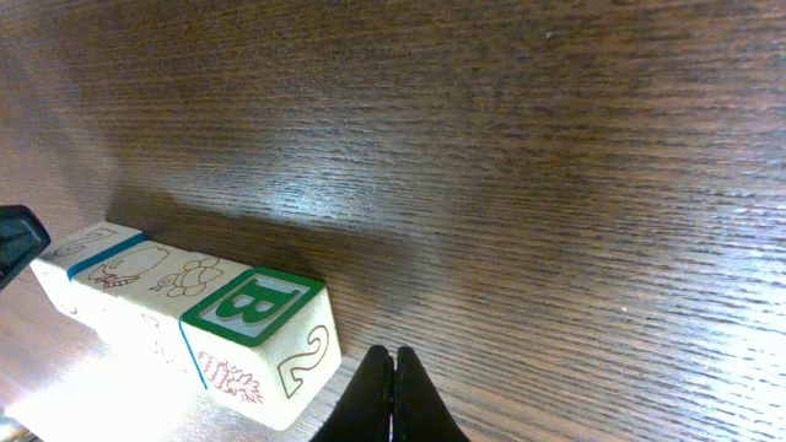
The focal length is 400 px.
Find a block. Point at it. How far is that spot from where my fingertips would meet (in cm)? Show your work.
Where the fingertips would meet: at (388, 366), depth ≈ 9.5 cm
Block: at (260, 335), depth ≈ 10.0 cm
Ahead = object depth - fingertip depth = 10.0 - 9.5 = 0.5 cm
Right of the fingertips ≈ -3.2 cm
Down from the fingertips ≈ -0.6 cm
Straight-line distance = √(ahead² + right² + down²) = √(0.5² + (-3.2)² + (-0.6)²) = 3.3 cm
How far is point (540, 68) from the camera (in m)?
0.067
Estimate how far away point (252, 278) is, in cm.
12.3
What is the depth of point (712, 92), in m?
0.058
